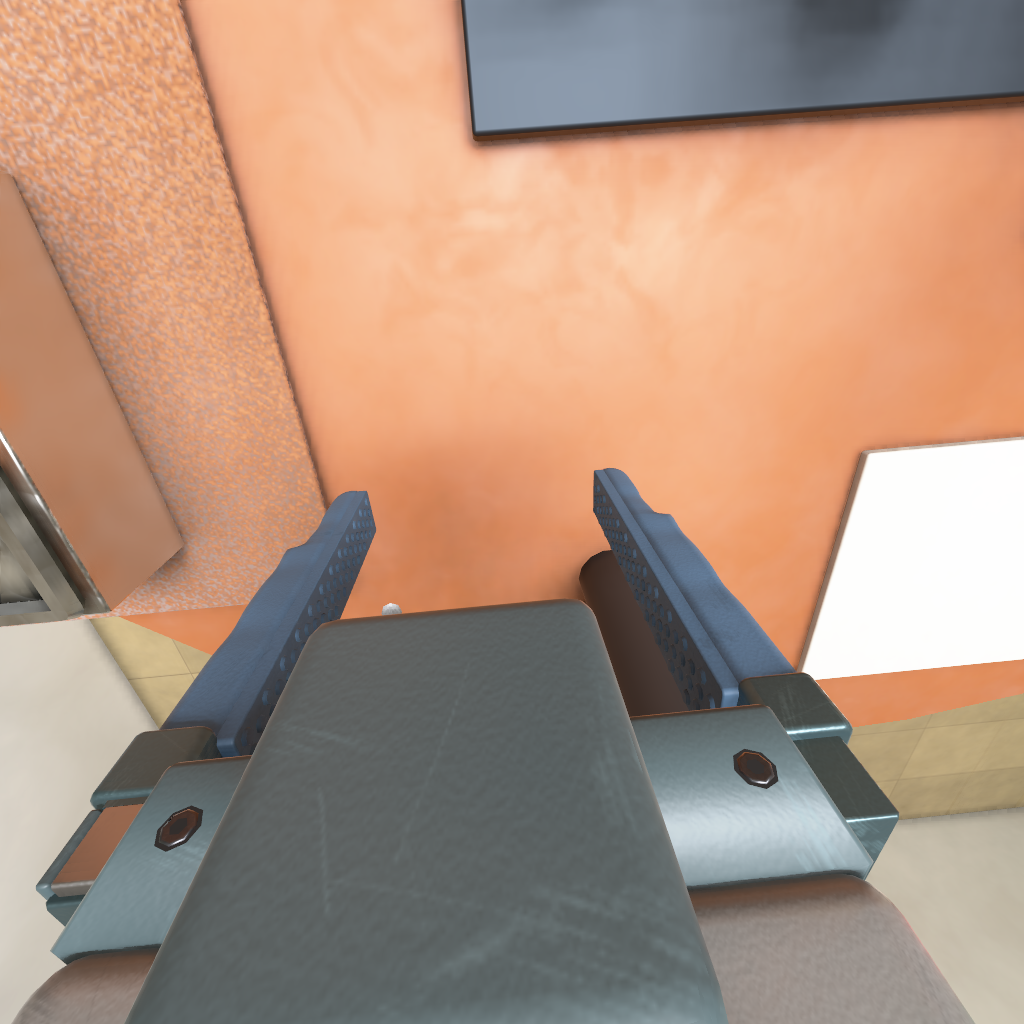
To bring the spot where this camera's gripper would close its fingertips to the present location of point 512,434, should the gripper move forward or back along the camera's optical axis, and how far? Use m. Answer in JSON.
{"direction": "forward", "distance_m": 0.107}

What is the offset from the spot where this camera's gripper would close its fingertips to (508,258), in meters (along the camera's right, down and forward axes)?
(0.009, -0.124, 0.064)

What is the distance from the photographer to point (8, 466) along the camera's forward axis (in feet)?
0.625

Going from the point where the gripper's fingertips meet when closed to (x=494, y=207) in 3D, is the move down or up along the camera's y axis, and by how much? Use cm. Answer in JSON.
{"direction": "up", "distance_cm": 14.4}

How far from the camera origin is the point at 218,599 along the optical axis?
306 mm

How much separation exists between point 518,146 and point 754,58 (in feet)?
0.340

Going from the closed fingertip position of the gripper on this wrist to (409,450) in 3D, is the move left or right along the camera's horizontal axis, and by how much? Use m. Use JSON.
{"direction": "left", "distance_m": 0.051}

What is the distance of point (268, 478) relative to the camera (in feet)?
0.882

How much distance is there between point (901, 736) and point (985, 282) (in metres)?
2.066

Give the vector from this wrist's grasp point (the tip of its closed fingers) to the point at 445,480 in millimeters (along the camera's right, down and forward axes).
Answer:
(-31, -15, 118)

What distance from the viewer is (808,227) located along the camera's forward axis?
234mm

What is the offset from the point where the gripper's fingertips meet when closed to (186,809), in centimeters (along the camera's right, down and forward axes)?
(-2.8, 4.0, -11.4)

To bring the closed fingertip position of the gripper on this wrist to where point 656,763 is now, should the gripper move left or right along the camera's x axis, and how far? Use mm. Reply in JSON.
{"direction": "right", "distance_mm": 28}

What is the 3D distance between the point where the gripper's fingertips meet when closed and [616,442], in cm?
14.1

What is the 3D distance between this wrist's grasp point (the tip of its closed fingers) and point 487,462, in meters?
0.117

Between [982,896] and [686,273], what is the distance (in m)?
2.681

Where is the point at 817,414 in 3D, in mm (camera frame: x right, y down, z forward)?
(187, -60, 281)

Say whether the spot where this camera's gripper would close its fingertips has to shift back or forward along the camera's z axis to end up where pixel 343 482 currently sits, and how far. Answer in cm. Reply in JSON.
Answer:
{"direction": "forward", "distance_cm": 11.4}

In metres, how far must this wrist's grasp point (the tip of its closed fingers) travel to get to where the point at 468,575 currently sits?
0.160

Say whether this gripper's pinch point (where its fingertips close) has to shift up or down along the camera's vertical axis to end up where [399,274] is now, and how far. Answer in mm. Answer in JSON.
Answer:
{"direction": "up", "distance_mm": 117}
